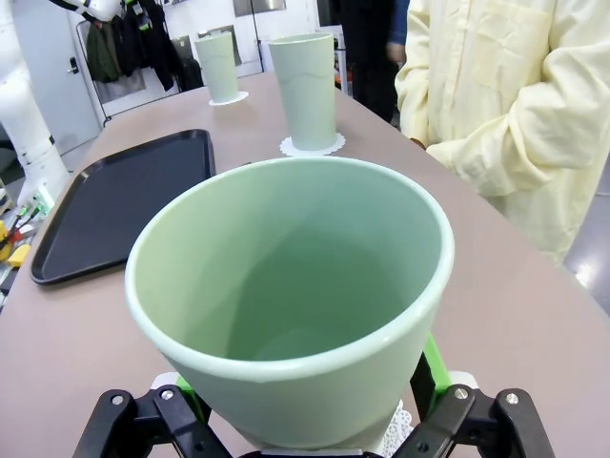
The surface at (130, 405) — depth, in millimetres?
84 millimetres
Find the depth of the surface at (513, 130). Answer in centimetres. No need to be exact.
37 centimetres
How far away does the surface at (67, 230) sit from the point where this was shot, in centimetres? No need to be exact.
42 centimetres
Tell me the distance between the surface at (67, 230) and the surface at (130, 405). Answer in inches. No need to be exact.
17 inches
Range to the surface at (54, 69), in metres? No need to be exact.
2.59 metres
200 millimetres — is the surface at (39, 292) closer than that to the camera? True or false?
False
